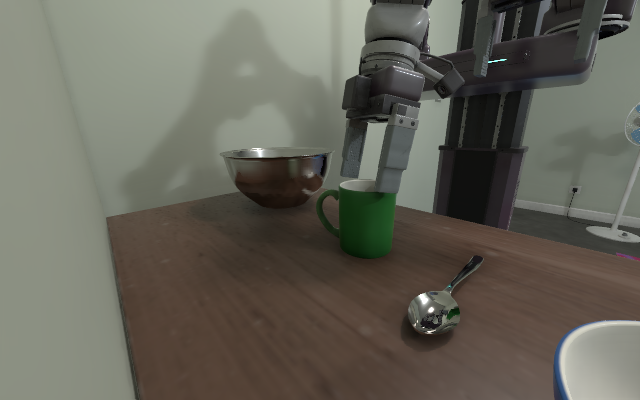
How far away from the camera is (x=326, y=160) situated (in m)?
0.502

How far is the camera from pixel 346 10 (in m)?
1.000

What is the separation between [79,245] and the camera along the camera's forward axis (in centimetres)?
11.7

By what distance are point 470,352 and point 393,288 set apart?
0.287ft

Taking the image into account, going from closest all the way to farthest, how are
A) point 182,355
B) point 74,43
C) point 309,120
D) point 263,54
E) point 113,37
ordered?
point 182,355
point 74,43
point 113,37
point 263,54
point 309,120

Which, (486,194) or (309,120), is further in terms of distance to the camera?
(309,120)

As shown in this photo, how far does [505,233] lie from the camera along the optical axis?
0.391 metres

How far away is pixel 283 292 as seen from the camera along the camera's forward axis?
0.259m

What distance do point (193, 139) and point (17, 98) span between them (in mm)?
693

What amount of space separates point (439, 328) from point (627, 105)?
11.570ft

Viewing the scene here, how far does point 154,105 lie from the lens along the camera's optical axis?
622mm

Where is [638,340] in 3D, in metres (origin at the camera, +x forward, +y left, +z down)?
(0.126, -0.170, 0.075)

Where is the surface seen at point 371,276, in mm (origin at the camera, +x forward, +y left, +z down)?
(284, -62, 92)

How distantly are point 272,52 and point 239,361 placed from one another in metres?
0.900

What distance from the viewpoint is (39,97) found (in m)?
0.124

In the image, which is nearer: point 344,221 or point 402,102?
point 402,102

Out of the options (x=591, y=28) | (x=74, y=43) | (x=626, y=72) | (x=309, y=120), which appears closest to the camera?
(x=591, y=28)

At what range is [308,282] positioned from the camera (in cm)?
27.6

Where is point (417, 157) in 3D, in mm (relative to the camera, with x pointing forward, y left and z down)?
(1717, -709, -309)

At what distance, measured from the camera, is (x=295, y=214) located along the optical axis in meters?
0.499

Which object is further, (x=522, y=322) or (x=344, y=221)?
(x=344, y=221)

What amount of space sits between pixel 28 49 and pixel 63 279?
0.150 metres

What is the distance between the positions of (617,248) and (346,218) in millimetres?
2891
